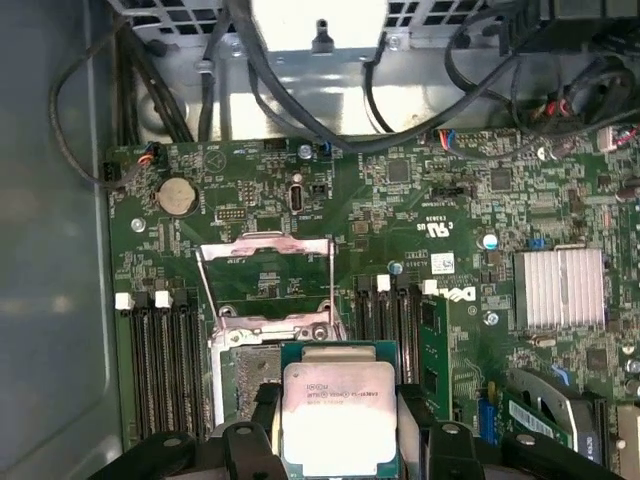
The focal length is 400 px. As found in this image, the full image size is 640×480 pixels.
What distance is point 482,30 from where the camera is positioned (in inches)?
9.22

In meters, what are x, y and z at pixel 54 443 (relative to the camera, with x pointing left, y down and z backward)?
(0.113, 0.085, -0.168)

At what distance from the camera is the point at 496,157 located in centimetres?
21.7

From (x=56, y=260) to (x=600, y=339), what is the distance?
288 millimetres

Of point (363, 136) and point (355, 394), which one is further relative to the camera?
point (363, 136)

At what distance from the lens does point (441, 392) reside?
19.7 centimetres

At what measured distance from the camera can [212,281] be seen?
22.0 centimetres

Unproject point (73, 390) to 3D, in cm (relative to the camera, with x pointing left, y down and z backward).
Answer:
(11.4, 6.8, -18.3)

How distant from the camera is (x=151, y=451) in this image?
100 millimetres

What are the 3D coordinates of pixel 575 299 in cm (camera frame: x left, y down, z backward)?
(-14.1, 3.0, -21.6)

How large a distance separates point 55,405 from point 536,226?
0.843 feet

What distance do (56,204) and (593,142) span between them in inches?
11.15

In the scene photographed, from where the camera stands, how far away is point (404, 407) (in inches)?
5.41

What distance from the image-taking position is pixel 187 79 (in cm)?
23.6

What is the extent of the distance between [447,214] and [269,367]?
130mm

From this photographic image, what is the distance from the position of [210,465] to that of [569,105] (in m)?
0.245

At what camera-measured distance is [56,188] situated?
0.586ft

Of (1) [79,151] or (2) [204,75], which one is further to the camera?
(2) [204,75]

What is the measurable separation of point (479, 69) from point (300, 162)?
0.124 m

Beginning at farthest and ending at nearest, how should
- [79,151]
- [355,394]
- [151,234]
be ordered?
[151,234], [79,151], [355,394]

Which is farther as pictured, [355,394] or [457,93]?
[457,93]

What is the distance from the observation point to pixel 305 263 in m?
0.222

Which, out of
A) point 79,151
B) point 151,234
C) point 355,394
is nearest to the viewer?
point 355,394
